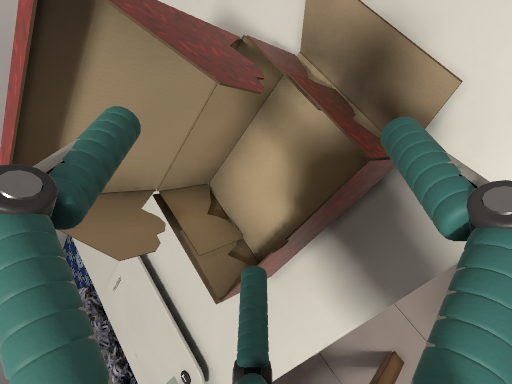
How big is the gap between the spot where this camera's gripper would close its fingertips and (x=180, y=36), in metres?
0.083

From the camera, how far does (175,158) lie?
0.880 ft

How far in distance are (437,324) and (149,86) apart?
0.196 metres

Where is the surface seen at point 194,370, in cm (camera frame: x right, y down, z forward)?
(-7.6, 22.0, 37.6)

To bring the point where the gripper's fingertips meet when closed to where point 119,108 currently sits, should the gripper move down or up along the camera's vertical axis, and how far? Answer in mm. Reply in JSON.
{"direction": "up", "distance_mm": 27}

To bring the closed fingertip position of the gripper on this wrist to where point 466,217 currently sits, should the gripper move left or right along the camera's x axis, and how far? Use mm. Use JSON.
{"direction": "right", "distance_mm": 49}

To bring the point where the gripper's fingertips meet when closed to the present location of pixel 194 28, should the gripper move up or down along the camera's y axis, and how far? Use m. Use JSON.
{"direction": "up", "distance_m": 0.086}

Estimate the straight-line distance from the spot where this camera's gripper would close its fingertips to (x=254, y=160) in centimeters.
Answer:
17.3

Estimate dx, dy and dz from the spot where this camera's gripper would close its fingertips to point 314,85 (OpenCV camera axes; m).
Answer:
(0.038, -0.070, 0.076)

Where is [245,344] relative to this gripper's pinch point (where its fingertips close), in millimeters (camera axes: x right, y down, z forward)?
(-6, 67, 1)

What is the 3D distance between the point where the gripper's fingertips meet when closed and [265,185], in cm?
16.6

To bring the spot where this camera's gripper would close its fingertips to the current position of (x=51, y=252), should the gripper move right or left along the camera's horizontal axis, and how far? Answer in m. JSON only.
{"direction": "left", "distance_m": 0.042}

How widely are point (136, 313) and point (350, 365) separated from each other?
0.997 meters

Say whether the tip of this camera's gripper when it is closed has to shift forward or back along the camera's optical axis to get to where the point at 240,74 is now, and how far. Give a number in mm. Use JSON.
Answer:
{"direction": "forward", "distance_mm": 29}

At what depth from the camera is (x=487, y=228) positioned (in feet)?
0.217

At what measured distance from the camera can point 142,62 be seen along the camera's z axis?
0.182 m

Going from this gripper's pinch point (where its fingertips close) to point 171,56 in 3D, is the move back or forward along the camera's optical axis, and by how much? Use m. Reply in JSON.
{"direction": "forward", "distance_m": 0.059}

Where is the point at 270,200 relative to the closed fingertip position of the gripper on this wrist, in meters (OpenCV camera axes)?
(0.013, 0.010, 0.164)

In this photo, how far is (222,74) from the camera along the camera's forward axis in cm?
14.5

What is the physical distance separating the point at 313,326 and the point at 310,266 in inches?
2.23
